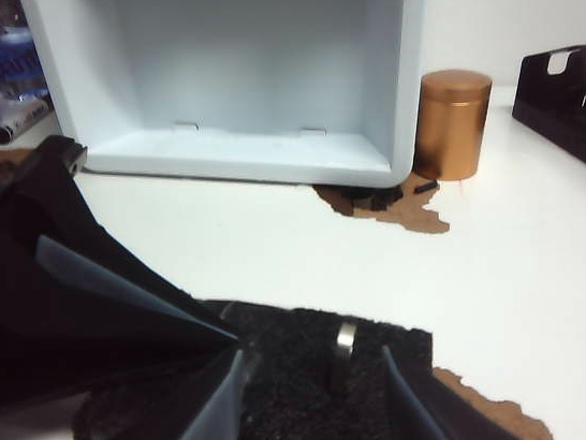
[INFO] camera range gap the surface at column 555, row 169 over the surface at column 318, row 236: 53 mm
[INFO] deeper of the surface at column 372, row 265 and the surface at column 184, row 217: the surface at column 184, row 217
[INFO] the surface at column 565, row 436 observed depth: 176 mm
